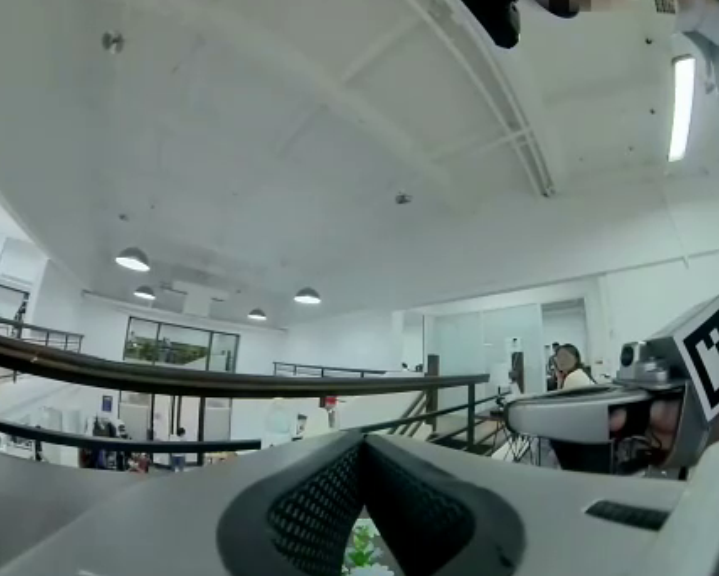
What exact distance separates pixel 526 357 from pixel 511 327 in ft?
2.209

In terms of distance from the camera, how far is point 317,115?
2.448 metres

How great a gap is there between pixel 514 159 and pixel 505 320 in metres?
3.235

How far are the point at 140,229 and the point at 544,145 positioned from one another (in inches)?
252.73

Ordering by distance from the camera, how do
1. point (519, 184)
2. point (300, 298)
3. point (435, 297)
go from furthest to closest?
1. point (300, 298)
2. point (435, 297)
3. point (519, 184)

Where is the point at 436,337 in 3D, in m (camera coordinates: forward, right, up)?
(5.663, 1.793, -1.147)

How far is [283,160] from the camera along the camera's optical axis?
307.5 centimetres

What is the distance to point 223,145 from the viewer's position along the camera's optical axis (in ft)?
9.057

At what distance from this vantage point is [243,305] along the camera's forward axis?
634.7cm

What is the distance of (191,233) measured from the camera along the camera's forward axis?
14.320ft

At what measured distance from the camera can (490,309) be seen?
496.3 centimetres

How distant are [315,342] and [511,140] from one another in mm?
5362

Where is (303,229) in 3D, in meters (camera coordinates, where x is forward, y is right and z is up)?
(4.526, -1.006, 1.057)

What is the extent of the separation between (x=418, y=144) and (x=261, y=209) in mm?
2626

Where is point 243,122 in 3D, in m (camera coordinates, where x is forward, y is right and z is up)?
(2.474, -1.307, 1.873)

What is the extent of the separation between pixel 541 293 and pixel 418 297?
2519 mm

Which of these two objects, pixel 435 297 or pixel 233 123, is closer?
pixel 233 123

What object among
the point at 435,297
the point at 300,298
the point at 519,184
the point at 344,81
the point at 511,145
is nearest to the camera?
the point at 344,81

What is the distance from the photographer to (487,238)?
11.520ft

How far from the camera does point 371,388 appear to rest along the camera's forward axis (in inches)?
43.43

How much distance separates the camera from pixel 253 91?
6.994 feet

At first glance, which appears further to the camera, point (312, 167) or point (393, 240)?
point (393, 240)
